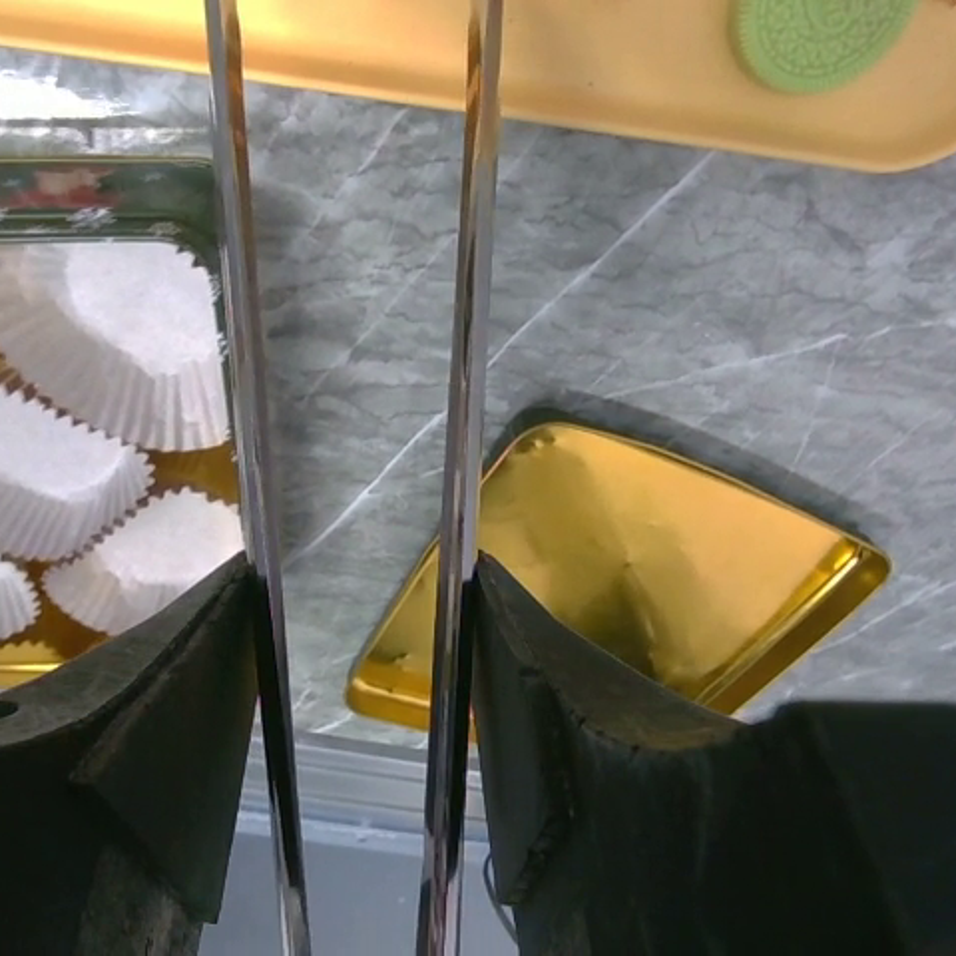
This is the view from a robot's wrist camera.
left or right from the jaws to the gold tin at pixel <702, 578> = right
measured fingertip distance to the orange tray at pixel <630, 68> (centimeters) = 15.5
